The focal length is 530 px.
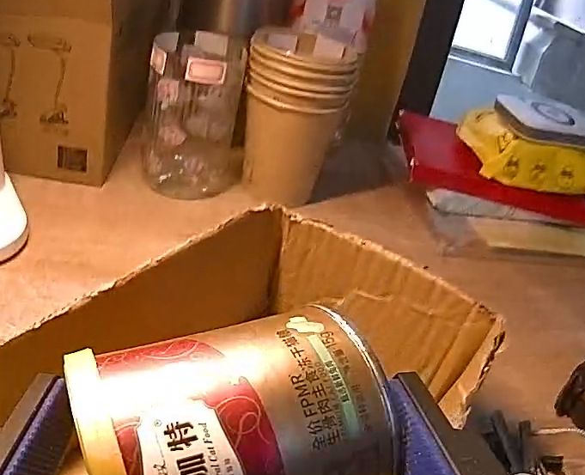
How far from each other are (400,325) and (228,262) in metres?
0.09

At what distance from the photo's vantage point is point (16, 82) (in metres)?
0.30

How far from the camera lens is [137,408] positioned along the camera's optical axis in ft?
0.30

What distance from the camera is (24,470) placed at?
3.19 inches

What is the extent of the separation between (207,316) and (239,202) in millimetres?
149

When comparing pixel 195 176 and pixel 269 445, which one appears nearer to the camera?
pixel 269 445

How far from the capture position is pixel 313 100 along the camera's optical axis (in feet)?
1.07

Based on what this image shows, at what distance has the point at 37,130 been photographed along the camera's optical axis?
0.32m

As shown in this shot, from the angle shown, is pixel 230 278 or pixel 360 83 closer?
pixel 230 278

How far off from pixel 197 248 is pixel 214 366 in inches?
4.84

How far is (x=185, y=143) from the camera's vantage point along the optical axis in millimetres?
336

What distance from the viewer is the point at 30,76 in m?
0.30

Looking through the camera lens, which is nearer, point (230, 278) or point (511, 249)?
point (230, 278)

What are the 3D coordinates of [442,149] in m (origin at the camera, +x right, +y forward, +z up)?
(0.129, 0.436, 0.074)

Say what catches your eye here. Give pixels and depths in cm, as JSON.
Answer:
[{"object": "cat food tin", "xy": [234, 441], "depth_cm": 9.1}]

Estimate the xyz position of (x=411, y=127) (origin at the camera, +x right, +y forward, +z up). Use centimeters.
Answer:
(10.8, 45.8, 9.7)

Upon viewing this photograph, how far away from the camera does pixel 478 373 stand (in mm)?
192

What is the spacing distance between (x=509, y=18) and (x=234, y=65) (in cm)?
219.5
